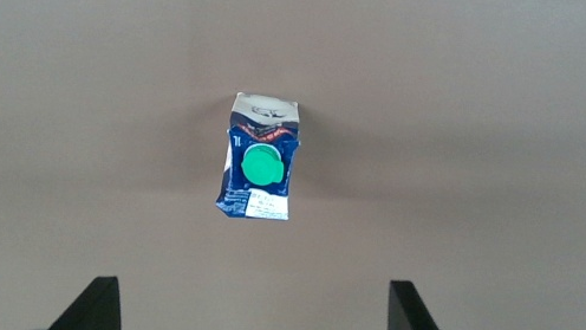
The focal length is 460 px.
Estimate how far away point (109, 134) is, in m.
0.568
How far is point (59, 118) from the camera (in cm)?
56.2
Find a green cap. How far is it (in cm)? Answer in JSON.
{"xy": [260, 165], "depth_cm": 38.1}
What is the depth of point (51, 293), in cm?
61.8
